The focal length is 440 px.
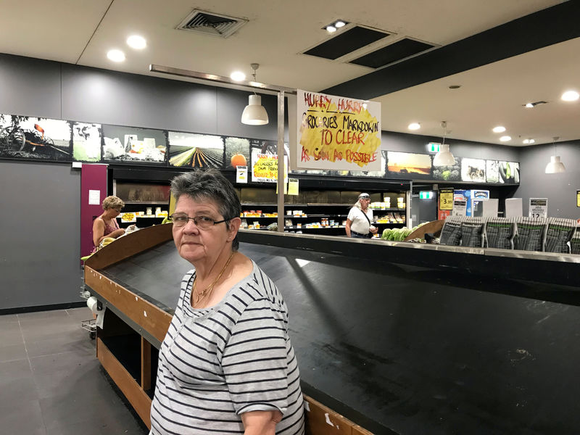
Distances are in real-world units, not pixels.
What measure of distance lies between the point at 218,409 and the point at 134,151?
21.8 feet

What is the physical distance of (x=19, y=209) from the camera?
6.43 m

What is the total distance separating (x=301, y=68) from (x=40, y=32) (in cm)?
358

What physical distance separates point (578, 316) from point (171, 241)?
345 cm

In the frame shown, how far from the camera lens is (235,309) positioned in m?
1.16

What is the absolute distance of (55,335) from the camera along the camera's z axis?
5.27 metres

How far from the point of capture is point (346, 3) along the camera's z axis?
4738 millimetres

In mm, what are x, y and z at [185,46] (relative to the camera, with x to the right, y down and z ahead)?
(-1422, -2328, 6016)

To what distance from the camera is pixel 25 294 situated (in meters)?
6.48

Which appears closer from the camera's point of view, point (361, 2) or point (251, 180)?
point (361, 2)

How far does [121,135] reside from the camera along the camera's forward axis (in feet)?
23.3

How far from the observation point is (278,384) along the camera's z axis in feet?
3.59

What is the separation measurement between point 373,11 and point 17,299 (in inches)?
243

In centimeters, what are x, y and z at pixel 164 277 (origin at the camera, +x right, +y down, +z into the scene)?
(-89, 42, 312)

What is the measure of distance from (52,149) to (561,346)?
7.02m

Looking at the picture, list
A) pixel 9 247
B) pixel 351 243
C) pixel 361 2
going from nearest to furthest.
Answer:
1. pixel 351 243
2. pixel 361 2
3. pixel 9 247

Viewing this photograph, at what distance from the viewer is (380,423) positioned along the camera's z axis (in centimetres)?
118

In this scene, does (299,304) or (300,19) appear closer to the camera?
(299,304)

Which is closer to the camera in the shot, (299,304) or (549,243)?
(299,304)

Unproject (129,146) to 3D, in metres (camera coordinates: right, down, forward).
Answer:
(-2.59, -1.14, 7.15)

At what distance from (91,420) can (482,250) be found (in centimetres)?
289

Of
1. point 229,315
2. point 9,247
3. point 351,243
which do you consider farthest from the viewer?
point 9,247

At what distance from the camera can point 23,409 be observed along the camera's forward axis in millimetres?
3273
